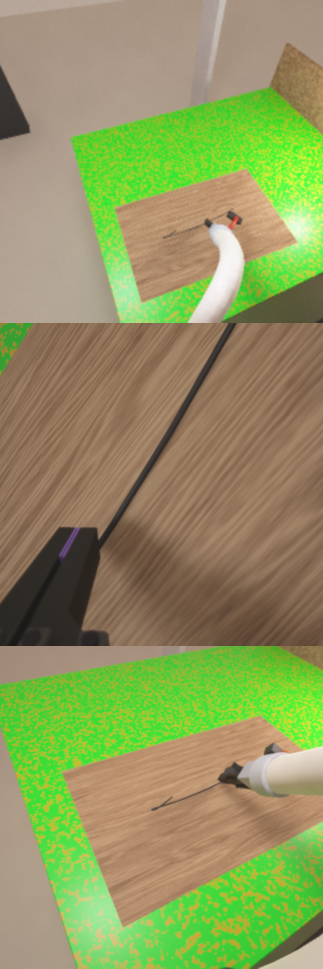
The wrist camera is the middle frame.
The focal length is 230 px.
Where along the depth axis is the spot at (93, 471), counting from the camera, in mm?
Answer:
roughly 146 mm
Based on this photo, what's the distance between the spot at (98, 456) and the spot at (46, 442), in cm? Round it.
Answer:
roughly 5 cm
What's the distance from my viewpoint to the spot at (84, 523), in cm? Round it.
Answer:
roughly 14 cm
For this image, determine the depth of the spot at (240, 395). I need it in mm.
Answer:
roughly 114 mm
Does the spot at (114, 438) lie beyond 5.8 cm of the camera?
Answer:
yes
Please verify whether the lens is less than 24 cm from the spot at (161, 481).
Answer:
yes
